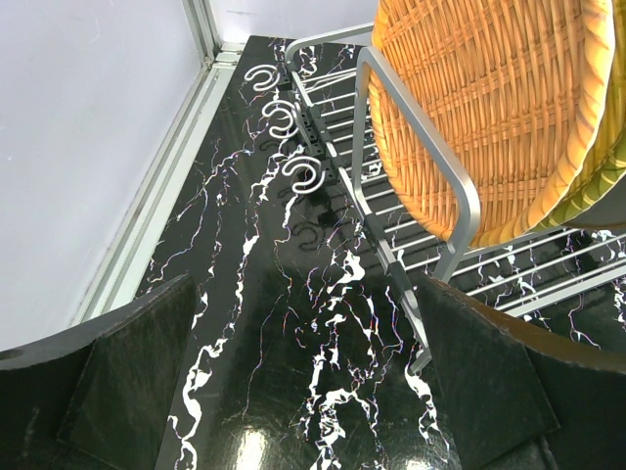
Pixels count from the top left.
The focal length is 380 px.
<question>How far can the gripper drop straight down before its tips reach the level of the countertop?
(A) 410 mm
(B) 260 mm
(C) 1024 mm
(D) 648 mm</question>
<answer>B</answer>
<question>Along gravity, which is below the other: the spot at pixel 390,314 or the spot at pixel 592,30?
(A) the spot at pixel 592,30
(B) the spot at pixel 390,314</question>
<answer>B</answer>
